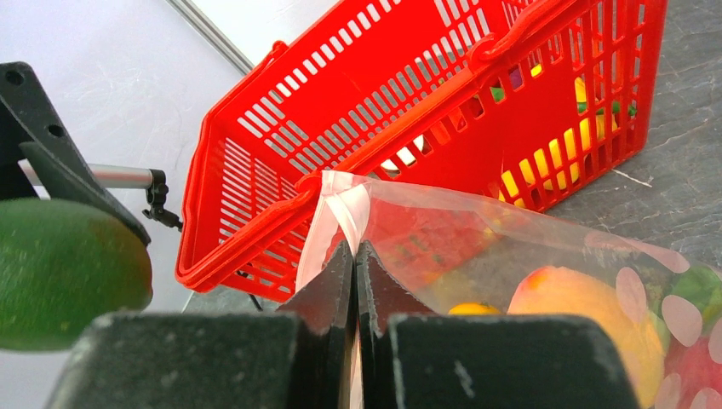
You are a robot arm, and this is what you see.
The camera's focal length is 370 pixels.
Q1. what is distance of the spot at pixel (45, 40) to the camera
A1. 659 millimeters.

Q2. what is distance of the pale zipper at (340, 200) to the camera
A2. 143 millimeters.

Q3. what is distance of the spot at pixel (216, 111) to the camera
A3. 499 millimeters.

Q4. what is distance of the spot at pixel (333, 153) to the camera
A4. 581 millimeters.

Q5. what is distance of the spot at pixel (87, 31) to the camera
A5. 706 millimeters.

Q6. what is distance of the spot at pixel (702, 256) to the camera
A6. 303 millimeters.

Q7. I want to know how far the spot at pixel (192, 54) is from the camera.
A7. 860 millimeters.

